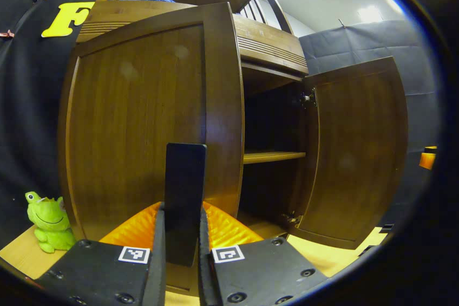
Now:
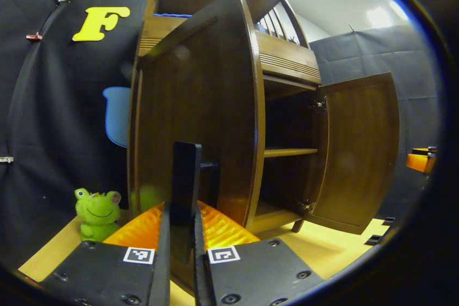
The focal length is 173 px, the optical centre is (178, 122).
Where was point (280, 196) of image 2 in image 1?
[261, 208]
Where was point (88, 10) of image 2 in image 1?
[61, 5]
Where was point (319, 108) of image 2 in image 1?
[307, 103]
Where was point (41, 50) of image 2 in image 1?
[12, 47]
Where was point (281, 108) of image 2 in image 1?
[260, 106]
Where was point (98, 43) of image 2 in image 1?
[65, 38]
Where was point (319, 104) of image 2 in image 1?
[306, 97]
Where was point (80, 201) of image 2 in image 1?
[30, 205]
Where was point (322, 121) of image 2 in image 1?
[310, 118]
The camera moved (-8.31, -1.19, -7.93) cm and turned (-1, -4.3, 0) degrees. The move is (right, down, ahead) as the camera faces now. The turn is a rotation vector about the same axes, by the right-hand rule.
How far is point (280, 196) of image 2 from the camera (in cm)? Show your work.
Same point in image 1: (261, 208)
Lens distortion: too large to triangulate
Estimated depth ≈ 53.7 cm
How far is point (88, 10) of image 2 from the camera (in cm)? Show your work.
Same point in image 1: (61, 5)
Lens distortion: too large to triangulate
Estimated depth ≈ 67.7 cm
